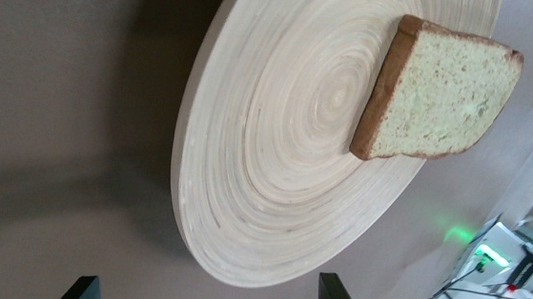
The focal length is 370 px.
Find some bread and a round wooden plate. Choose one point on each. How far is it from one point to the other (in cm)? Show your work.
Bread: pixel (446, 81), depth ≈ 29.1 cm
Round wooden plate: pixel (273, 195), depth ≈ 27.5 cm
Gap across the image ≈ 16.5 cm
Depth gap = 29.1 − 27.5 = 1.6 cm
Total distance = √(gap across the image² + depth gap²) = √(16.5² + 1.6²) = 16.6 cm
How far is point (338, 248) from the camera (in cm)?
34.4
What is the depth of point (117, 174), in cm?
20.6
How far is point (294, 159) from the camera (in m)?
0.277
